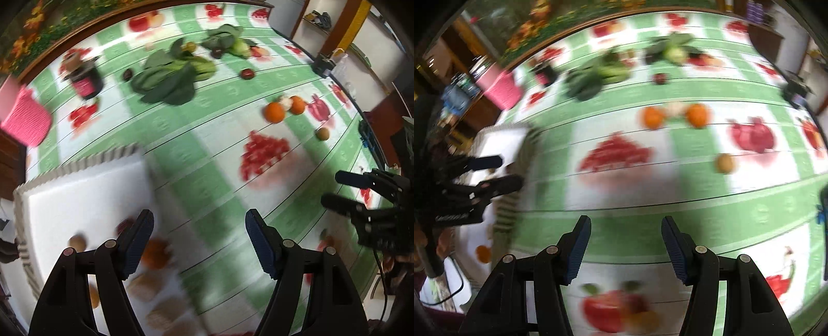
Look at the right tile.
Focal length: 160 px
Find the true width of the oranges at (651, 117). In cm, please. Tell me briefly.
Somewhere near 3.0 cm.
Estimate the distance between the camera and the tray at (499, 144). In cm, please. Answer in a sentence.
That's 27.0 cm.
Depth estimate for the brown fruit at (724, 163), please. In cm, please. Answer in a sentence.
It's roughly 14.3 cm from the lens.
